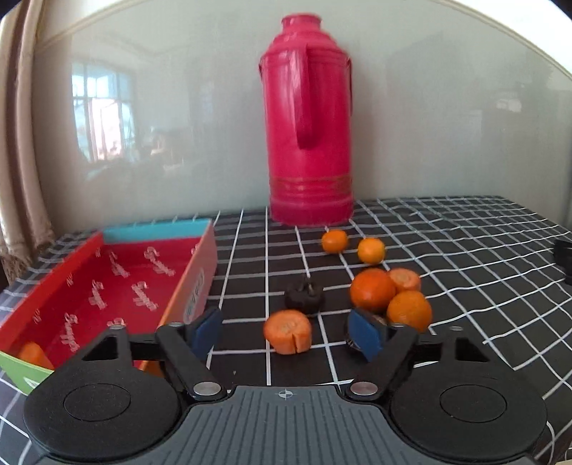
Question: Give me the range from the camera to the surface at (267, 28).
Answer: 15.7 in.

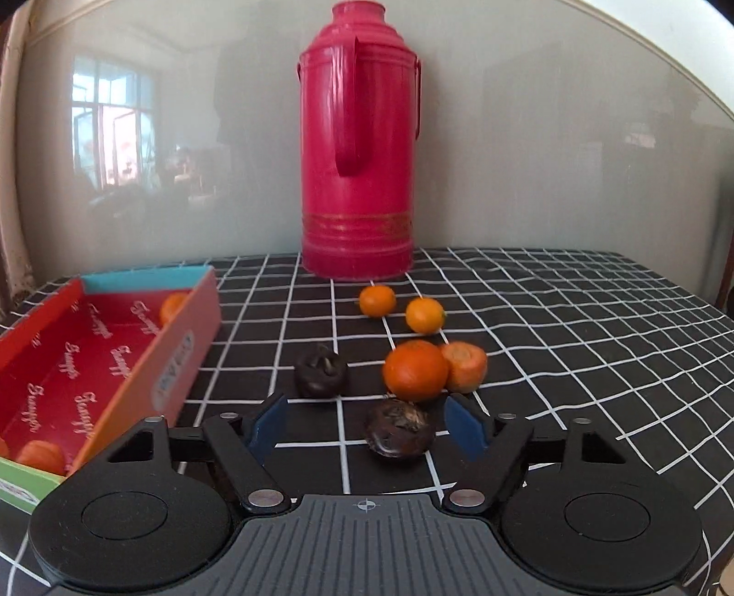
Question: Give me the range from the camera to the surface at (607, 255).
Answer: 21.7 in.

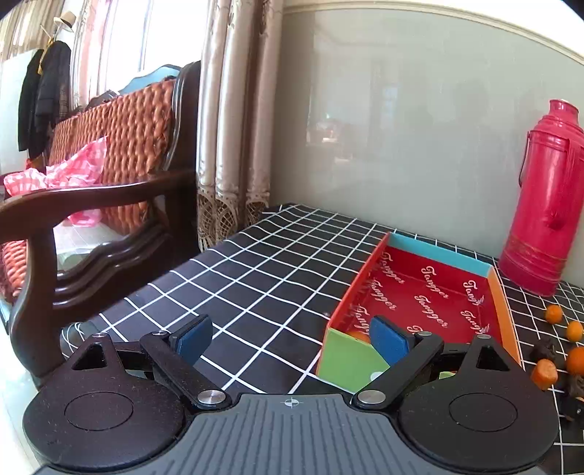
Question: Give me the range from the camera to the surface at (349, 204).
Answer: 24.6 in.

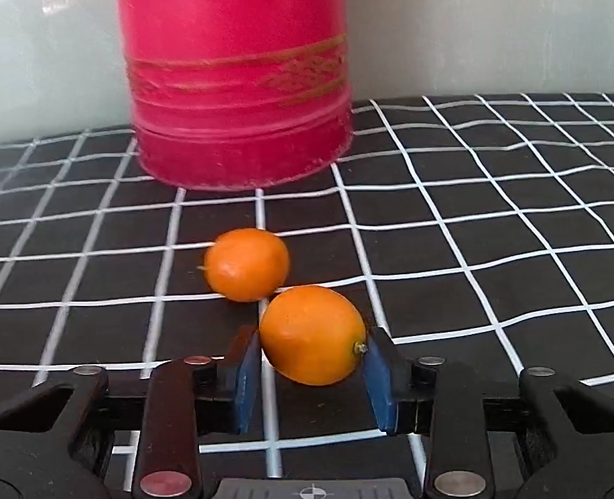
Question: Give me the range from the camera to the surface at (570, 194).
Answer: 10.5 in.

